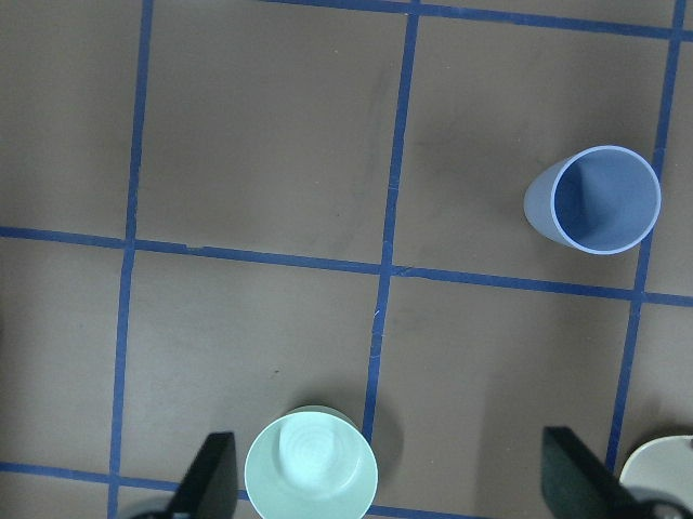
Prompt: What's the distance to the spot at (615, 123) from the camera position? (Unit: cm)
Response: 45.7 centimetres.

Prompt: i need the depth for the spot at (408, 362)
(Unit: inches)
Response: The camera is 19.0 inches from the spot at (408, 362).

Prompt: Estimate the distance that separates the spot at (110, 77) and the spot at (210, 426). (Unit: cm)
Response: Estimated: 34.6 centimetres.

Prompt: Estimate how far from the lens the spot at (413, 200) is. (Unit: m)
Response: 0.469 metres or so.

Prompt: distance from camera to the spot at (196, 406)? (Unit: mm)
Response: I'd say 494 millimetres.

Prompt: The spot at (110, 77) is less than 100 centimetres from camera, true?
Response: yes

